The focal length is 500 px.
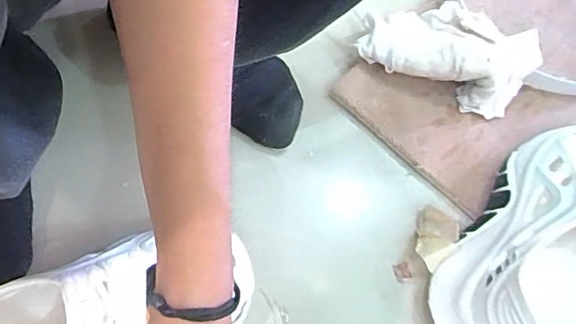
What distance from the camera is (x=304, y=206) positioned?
1.570ft

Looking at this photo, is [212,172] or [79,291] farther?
[79,291]

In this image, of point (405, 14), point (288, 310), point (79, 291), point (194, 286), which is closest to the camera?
point (194, 286)

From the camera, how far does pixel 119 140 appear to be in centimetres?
46.3

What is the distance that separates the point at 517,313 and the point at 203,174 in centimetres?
28.3

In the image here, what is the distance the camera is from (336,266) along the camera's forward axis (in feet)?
1.519

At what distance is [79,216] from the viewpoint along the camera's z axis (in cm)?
42.0

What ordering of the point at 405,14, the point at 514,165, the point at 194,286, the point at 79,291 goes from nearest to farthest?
the point at 194,286, the point at 79,291, the point at 514,165, the point at 405,14

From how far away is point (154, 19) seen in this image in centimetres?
20.1

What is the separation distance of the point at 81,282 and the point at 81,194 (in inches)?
4.98

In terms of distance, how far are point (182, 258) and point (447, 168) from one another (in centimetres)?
35.8

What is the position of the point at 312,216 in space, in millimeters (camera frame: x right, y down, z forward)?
(17, 49, 477)

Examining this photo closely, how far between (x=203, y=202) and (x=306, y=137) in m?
0.301

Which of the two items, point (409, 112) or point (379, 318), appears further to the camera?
point (409, 112)

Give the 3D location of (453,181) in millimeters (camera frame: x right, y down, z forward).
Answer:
(147, 15, 509)

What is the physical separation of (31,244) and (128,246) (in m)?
0.103

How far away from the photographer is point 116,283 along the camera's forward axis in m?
0.339

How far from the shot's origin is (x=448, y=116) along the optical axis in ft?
1.788

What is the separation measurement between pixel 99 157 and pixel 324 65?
25.6cm

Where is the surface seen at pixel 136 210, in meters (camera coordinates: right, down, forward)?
(-0.137, 0.043, 0.431)

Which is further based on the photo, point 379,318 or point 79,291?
point 379,318

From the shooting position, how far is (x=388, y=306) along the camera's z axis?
460 millimetres

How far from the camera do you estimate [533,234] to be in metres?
0.448
